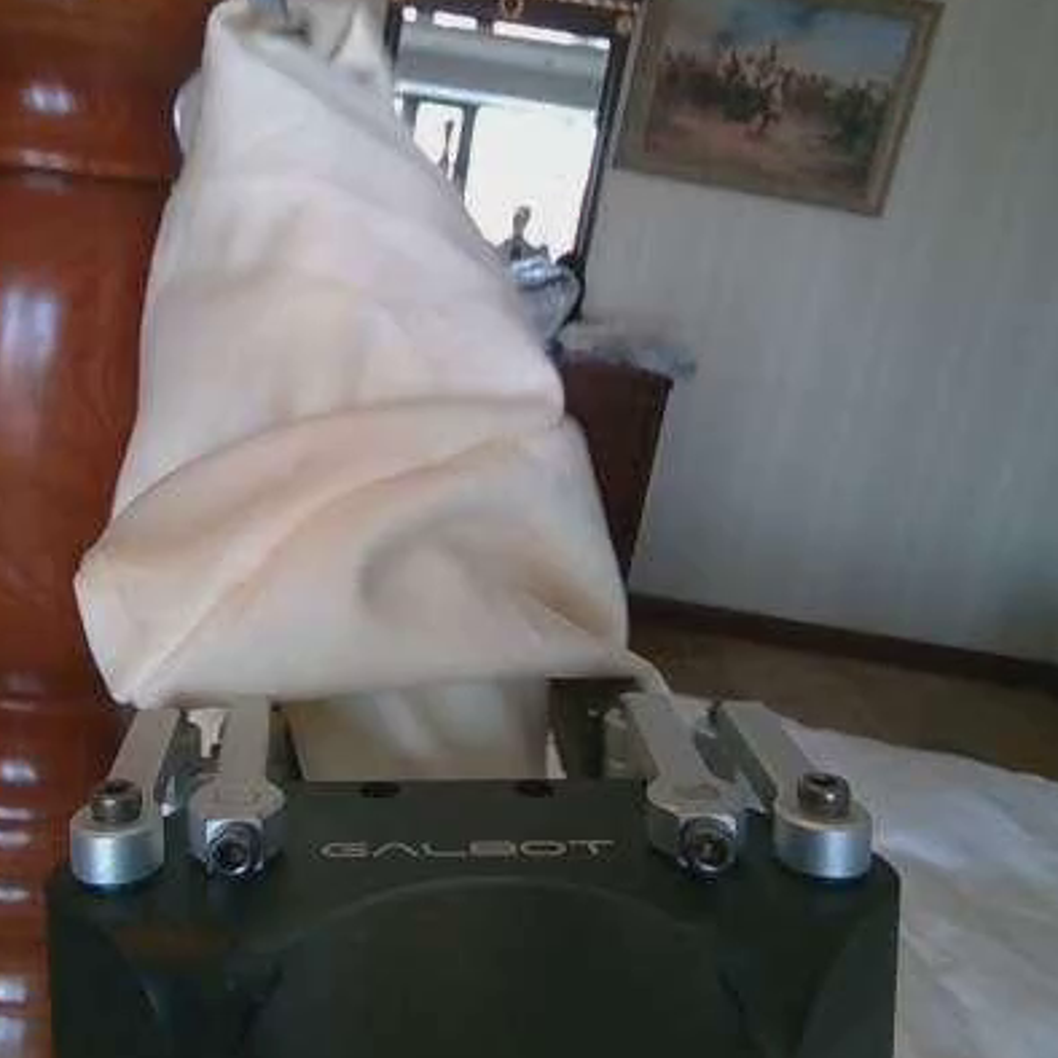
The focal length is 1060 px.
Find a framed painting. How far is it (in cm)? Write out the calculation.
Pixel: (777, 81)
Opposite edges: (640, 58), (909, 109)
Size in pixels = √((909 - 640)² + (109 - 58)²) = 274 px
True size ≈ 80.1 cm
Depth = focal length × true size / size in pixels = 1060 × 80.1 / 274 = 309.9 cm
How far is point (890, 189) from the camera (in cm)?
314.1
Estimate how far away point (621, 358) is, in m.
2.85
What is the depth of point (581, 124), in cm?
311.8
